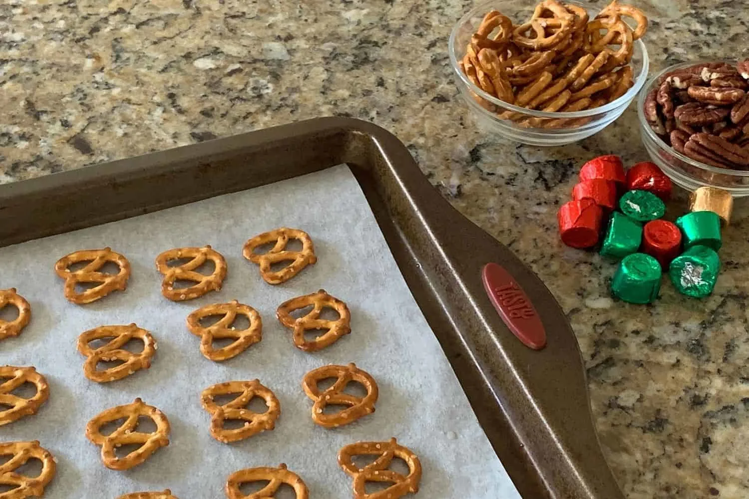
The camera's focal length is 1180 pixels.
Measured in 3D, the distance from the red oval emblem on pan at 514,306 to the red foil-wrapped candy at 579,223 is 7.8 centimeters.
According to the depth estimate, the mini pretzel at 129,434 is 60.9 centimeters from the camera.
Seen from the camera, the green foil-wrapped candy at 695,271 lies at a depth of 66.2 centimeters.
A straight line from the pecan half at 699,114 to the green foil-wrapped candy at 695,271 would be 10.0 centimeters long.
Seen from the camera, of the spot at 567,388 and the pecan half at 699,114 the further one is the pecan half at 699,114.
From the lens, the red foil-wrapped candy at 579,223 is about 67.8 centimeters away.
